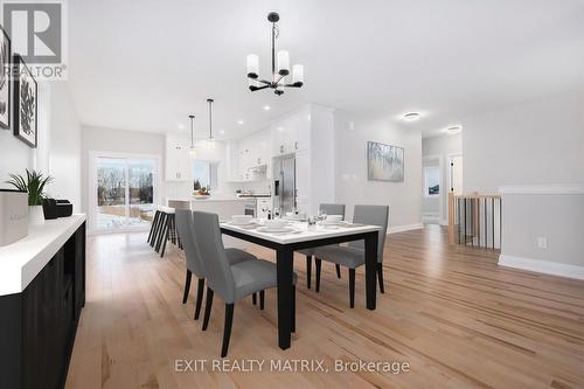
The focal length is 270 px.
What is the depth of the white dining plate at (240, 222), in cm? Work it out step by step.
Edges: (229, 221), (252, 222)
Actual span ≈ 20.4 cm
Span in the image = √((252 - 229)² + (222 - 221)²) = 23 px
Depth = focal length · actual span / span in the image = 270 · 20.4 / 23 = 239.5 cm
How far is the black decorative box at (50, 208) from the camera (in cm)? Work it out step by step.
Edges: (48, 198), (50, 219)
Actual span ≈ 15.2 cm
Span in the image = √((50 - 48)² + (219 - 198)²) = 21 px
Depth = focal length · actual span / span in the image = 270 · 15.2 / 21 = 195.4 cm
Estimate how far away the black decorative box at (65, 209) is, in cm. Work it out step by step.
Edges: (64, 199), (64, 217)
Actual span ≈ 14.5 cm
Span in the image = 217 - 199 = 18 px
Depth = focal length · actual span / span in the image = 270 · 14.5 / 18 = 217.5 cm
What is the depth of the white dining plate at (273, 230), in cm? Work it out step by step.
Edges: (256, 230), (295, 230)
Actual span ≈ 29.0 cm
Span in the image = 295 - 256 = 39 px
Depth = focal length · actual span / span in the image = 270 · 29.0 / 39 = 200.8 cm
